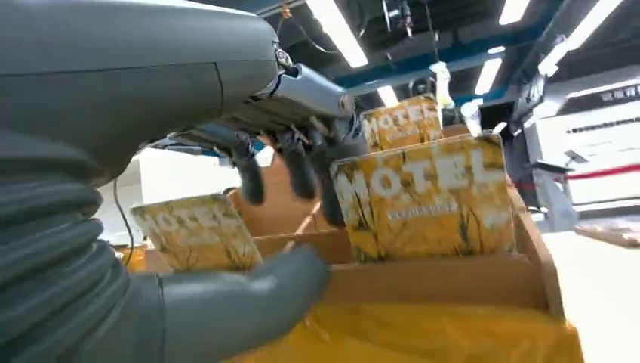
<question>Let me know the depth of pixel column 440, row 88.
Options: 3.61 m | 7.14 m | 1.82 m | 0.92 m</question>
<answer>1.82 m</answer>
